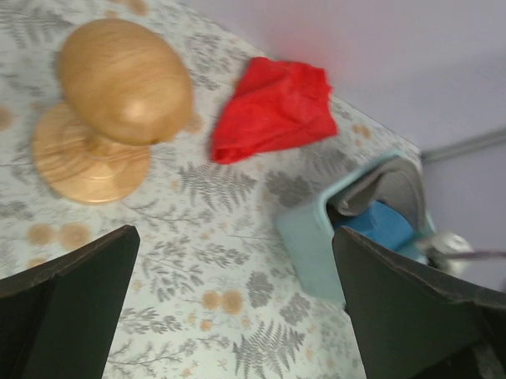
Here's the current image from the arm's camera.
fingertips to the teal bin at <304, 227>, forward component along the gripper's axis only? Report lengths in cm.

approx. 21.9 centimetres

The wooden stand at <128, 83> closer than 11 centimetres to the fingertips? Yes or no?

no

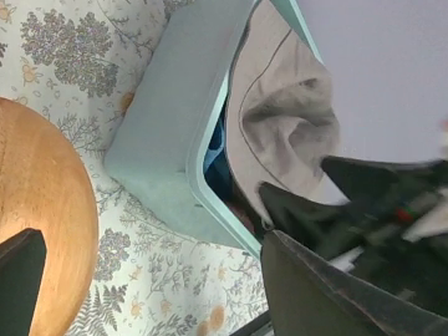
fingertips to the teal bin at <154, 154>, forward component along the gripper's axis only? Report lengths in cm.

approx. 23.9 centimetres

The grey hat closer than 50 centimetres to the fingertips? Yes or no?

yes

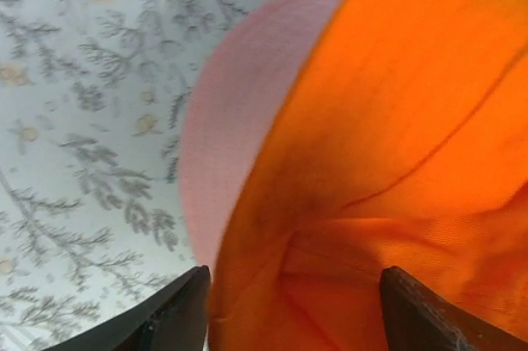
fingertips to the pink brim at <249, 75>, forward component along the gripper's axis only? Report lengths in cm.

approx. 12.2 centimetres

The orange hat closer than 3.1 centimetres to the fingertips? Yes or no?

no

